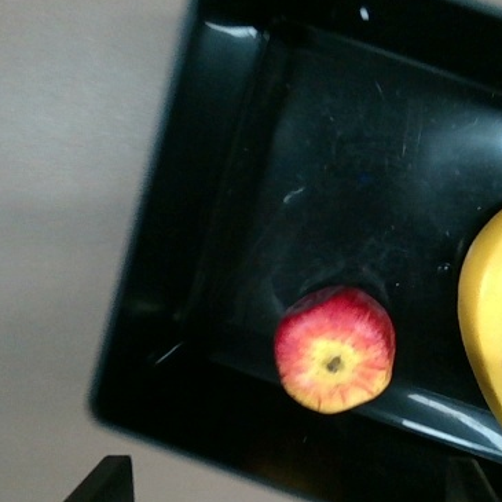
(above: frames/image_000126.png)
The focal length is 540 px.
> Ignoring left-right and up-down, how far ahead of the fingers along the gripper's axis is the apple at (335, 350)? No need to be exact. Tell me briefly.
Roughly 124 mm ahead of the tips.
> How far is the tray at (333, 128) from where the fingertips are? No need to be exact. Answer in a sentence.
The tray at (333, 128) is 227 mm away.
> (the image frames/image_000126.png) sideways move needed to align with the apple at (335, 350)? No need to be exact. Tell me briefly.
17 mm to the right or so.
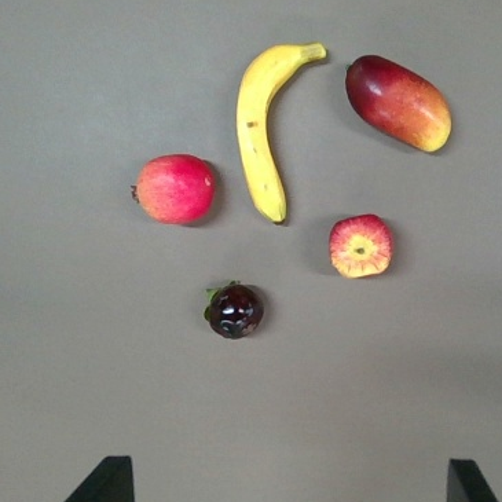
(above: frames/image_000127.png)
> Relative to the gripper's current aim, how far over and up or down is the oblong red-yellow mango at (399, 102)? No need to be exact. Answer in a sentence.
Translate 84 mm to the right and 209 mm up.
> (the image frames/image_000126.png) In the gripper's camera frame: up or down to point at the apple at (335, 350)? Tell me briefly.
Direction: up.
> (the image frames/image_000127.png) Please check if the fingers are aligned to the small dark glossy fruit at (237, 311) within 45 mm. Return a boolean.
false
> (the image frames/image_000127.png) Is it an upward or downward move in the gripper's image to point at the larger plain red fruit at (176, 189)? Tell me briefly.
Looks like up.
